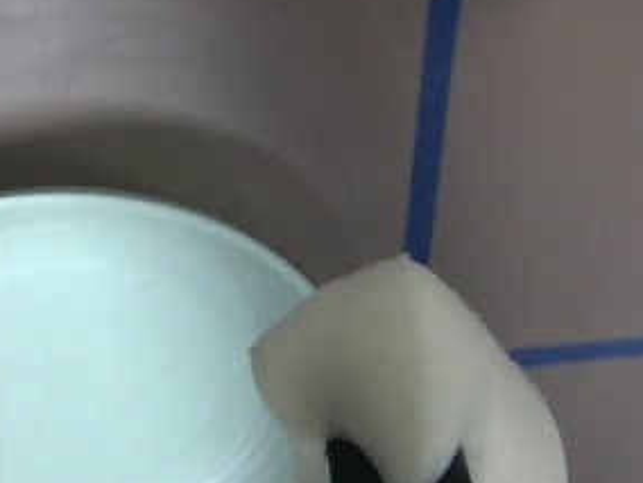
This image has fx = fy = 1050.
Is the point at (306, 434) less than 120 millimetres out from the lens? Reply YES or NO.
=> NO
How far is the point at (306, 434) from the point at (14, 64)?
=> 183 millimetres
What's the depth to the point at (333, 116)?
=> 323 millimetres
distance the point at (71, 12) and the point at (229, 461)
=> 191 millimetres
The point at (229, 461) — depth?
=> 406 millimetres
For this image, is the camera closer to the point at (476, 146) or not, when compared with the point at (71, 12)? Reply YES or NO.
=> NO
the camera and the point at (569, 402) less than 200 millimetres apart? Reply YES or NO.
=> NO
